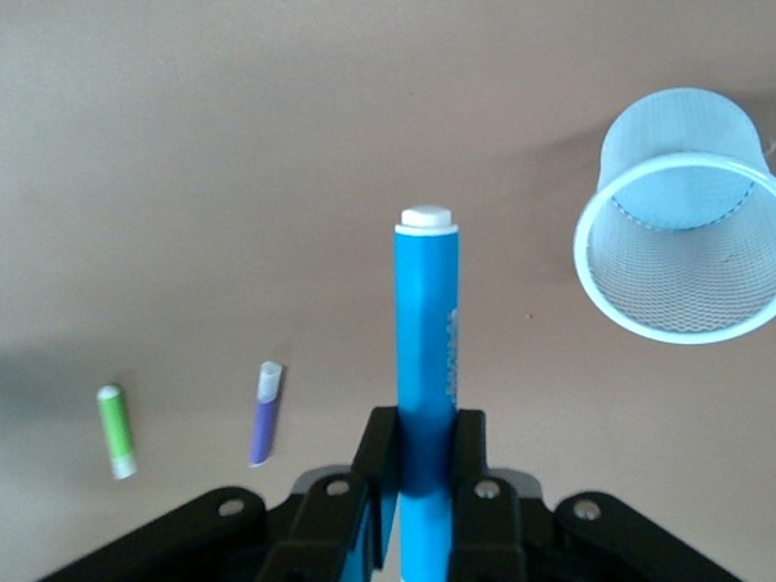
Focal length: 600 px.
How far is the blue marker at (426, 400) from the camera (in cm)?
14.7
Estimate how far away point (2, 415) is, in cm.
64.4
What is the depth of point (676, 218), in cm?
33.0
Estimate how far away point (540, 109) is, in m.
0.324
